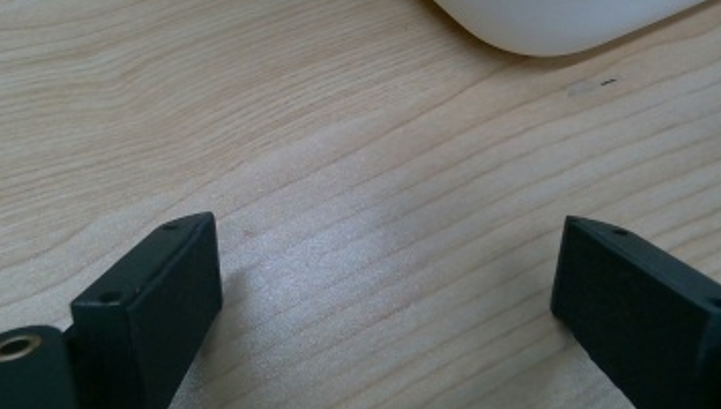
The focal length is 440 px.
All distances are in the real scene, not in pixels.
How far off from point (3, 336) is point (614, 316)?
9.4cm

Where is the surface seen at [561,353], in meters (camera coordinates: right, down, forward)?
(0.045, 0.034, 0.101)

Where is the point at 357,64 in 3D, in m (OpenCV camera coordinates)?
(-0.001, -0.045, 0.142)

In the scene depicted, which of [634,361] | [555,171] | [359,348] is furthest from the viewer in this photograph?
[555,171]

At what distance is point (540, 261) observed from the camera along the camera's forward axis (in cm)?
11.1

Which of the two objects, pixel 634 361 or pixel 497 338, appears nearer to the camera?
pixel 634 361

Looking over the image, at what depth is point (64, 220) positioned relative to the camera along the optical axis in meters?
0.112

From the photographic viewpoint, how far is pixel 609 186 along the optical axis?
122mm

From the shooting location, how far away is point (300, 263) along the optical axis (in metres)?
0.109

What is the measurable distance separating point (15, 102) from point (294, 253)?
9.9 cm

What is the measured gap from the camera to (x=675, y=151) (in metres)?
0.129

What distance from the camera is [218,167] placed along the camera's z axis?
0.398 ft

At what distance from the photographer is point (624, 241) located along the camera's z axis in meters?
0.076

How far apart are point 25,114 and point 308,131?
0.085 m

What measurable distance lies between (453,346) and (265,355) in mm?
42

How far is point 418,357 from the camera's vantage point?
0.099m

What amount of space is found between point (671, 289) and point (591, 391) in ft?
0.147

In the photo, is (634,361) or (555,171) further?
(555,171)

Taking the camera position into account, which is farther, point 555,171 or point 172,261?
point 555,171

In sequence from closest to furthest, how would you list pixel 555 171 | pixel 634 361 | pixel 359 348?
pixel 634 361 → pixel 359 348 → pixel 555 171

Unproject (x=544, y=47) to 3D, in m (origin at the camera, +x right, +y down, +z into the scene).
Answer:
(0.054, -0.046, 0.133)

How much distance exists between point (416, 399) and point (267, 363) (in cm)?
3.4

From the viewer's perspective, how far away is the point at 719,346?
5.8 cm
